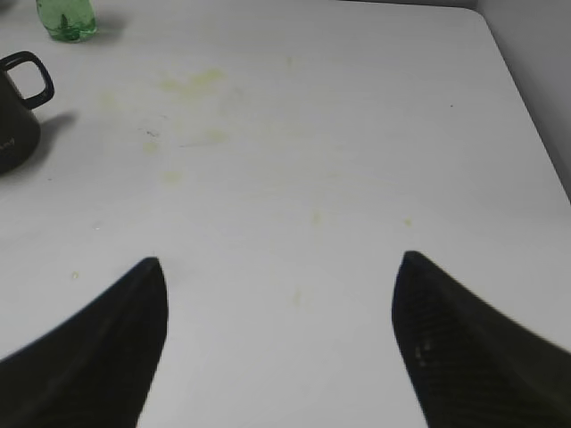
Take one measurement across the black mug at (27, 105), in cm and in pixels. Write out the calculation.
Real size ≈ 9.4 cm
Endpoints: (27, 52), (27, 158)
Size in pixels = 158 - 52 = 106 px
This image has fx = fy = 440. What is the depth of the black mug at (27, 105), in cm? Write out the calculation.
Distance from the camera = focal length · real size / size in pixels = 440 · 9.4 / 106 = 39.0 cm
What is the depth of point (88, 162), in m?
0.413
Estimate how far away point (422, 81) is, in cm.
51.5
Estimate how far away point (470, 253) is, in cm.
36.9
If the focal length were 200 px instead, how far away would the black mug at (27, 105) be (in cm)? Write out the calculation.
Distance from the camera = focal length · real size / size in pixels = 200 · 9.4 / 106 = 17.7 cm
